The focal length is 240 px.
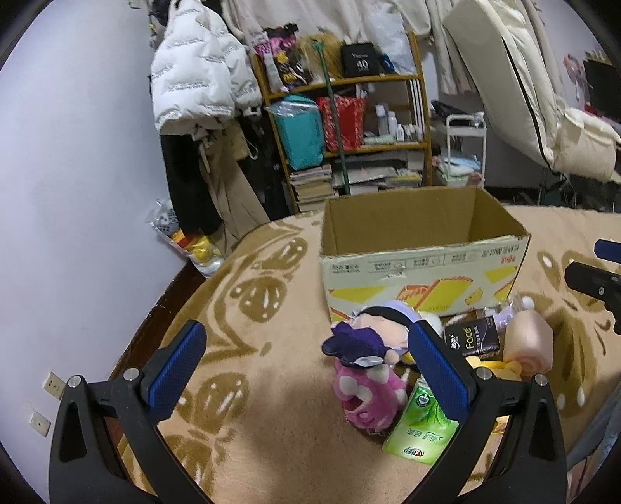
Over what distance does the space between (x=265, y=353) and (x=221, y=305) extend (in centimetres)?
14.2

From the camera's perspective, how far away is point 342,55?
0.743m

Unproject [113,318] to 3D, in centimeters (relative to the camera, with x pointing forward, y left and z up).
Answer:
(73.3, 81.6, -27.6)

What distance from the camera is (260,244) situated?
52.7 centimetres

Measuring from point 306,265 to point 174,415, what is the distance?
31.8cm

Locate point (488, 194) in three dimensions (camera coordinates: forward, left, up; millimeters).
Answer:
(259, -256, 83)

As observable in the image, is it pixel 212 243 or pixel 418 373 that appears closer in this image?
pixel 418 373

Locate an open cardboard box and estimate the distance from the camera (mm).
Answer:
[422, 268], 212 mm

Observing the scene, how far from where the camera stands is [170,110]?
21.01 inches

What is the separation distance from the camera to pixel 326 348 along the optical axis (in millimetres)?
176

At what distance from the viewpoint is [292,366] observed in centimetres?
26.2

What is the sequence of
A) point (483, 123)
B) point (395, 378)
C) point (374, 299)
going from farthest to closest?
1. point (483, 123)
2. point (374, 299)
3. point (395, 378)

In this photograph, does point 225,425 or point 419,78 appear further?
point 419,78

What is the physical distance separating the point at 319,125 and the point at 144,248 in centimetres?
95.1

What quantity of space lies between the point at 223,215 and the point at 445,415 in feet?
3.617

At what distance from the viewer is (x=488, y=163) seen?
1.073 m

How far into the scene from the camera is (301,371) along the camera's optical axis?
253 mm

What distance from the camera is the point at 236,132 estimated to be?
37.15 inches

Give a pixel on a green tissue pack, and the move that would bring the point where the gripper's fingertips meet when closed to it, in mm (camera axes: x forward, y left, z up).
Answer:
(419, 426), offset (12, -93, -108)
